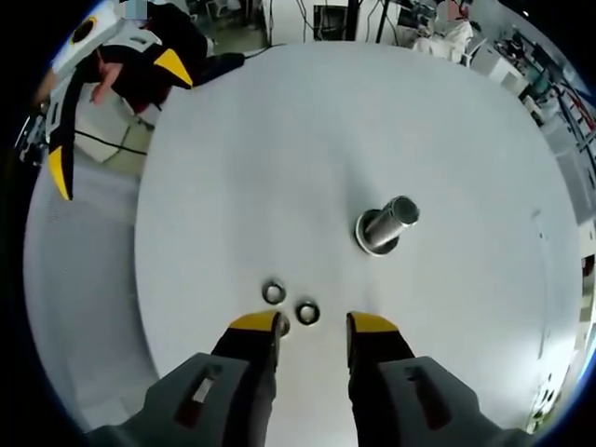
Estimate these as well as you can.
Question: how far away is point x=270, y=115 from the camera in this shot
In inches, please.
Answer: about 7.9 in

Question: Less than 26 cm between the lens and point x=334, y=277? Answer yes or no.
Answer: yes

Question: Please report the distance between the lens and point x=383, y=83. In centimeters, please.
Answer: about 21.9 cm

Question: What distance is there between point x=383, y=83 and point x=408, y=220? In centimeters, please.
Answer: about 25.4 cm

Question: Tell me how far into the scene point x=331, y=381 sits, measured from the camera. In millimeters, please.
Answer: about 129 mm

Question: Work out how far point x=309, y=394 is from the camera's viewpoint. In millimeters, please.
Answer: about 126 mm

